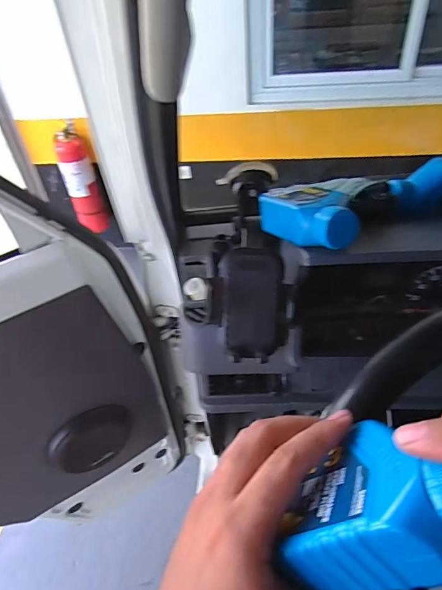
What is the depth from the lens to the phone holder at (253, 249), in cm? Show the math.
Opposite edges: (247, 162), (262, 361)
True size parallel to the image plane ~ 23.0 cm
Size in pixels = sqrt((262 - 247)**2 + (361 - 162)**2) = 200 px
Focal length ~ 430 px
Distance = focal length * true size / size in pixels = 430 * 23.0 / 200 = 49.5 cm
